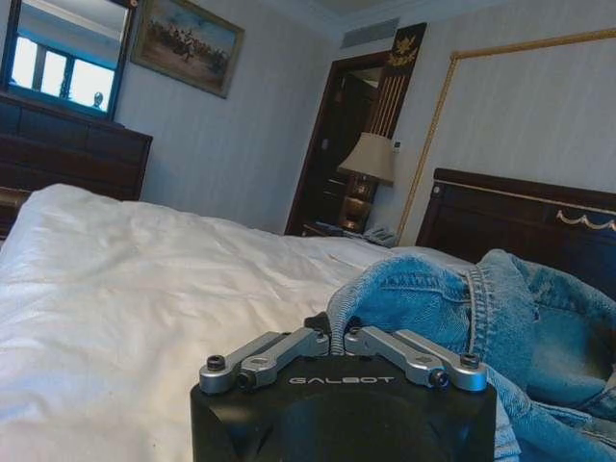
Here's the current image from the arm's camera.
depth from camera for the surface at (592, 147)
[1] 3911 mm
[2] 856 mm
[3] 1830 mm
[3] 1830 mm
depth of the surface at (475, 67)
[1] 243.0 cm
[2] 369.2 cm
[1] 243.0 cm
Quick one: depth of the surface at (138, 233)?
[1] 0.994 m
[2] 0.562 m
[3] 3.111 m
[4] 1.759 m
[1] 0.994 m
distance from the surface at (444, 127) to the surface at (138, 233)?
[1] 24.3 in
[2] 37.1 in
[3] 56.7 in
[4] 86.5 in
[4] 86.5 in
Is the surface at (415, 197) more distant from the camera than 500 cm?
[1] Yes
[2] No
[2] No
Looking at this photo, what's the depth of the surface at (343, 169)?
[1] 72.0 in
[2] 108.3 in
[2] 108.3 in
